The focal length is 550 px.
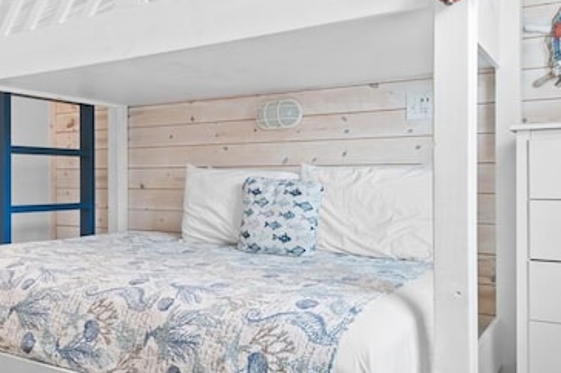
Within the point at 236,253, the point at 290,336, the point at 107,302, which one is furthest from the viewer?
the point at 236,253

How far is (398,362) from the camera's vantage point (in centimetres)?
114

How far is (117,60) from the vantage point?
1.74m

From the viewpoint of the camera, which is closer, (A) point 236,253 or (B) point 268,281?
(B) point 268,281

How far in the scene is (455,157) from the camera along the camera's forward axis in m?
1.21

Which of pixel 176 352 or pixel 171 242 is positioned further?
pixel 171 242

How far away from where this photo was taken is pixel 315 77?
218 centimetres

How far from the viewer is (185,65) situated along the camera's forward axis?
1880 mm

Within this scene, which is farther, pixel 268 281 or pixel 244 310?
pixel 268 281

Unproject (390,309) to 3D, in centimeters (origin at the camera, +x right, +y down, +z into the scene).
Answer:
(24, 27, 124)

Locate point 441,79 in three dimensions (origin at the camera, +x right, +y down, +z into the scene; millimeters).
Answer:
(353, -236, 1236)

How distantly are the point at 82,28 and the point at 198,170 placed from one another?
100cm

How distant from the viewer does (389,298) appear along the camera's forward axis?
1.31 metres

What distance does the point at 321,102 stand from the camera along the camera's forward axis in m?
2.46

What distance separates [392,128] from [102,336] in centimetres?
145

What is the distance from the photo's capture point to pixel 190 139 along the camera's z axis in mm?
2840

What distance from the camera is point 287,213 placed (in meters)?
2.11

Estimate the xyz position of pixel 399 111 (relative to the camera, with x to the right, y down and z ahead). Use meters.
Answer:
(0.48, -0.31, 2.28)

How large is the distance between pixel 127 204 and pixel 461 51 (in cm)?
229

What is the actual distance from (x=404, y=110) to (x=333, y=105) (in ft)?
1.04

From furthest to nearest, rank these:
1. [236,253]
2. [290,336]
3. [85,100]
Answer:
[85,100]
[236,253]
[290,336]

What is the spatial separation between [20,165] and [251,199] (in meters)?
1.69

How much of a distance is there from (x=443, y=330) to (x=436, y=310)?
44mm
